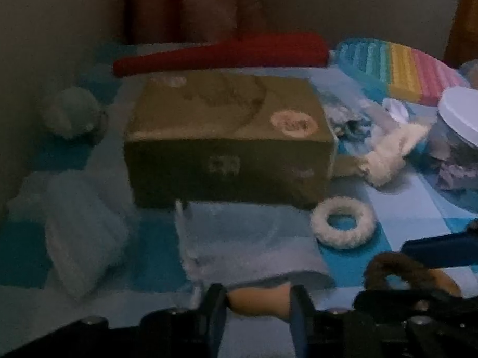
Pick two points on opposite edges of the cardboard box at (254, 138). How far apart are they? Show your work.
True span ≈ 13.0 cm
Edge pixels: (125, 138), (335, 138)
Span in the image = 335 − 125 = 210 px
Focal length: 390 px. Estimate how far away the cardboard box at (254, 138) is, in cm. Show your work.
Depth = focal length × true span / span in the image = 390 × 13.0 / 210 = 24.1 cm
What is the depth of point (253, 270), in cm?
19.9
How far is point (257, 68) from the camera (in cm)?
46.7
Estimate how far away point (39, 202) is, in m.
0.257
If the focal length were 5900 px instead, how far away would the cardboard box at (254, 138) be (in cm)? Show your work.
Depth = focal length × true span / span in the image = 5900 × 13.0 / 210 = 365.2 cm
